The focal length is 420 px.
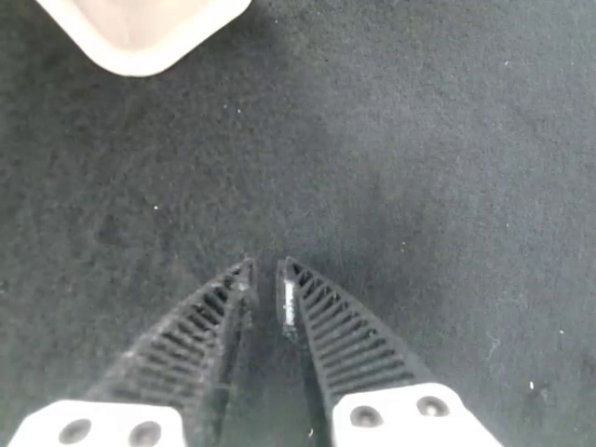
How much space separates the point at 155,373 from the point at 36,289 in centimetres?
6.6

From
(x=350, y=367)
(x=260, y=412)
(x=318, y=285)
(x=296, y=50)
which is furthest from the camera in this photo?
(x=296, y=50)

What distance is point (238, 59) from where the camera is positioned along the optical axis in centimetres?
16.3

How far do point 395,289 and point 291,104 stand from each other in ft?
0.28

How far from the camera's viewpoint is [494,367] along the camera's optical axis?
182 mm

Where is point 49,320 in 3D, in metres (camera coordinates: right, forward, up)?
(-0.073, 0.128, -0.032)

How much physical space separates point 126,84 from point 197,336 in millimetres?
95

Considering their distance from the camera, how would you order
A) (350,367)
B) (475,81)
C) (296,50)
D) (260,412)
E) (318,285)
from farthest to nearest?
1. (475,81)
2. (296,50)
3. (260,412)
4. (318,285)
5. (350,367)

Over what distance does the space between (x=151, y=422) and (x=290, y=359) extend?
83 millimetres

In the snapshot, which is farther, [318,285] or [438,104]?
[438,104]

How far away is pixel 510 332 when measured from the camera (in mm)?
189

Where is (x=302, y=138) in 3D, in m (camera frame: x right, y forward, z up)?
(0.004, 0.167, 0.031)

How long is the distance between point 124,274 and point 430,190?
12.8 centimetres

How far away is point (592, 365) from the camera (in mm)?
203

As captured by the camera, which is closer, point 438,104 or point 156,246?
point 156,246

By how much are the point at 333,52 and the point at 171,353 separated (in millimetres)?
138

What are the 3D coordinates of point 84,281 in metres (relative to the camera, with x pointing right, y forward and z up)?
(-0.065, 0.133, -0.020)

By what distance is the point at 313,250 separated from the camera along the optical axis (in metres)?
0.16

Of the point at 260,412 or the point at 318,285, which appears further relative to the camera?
the point at 260,412

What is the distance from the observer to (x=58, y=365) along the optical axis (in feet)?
0.42

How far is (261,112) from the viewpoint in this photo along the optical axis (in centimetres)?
16.2

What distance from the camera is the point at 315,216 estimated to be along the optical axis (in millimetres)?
164

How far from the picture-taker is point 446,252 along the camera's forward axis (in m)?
0.18
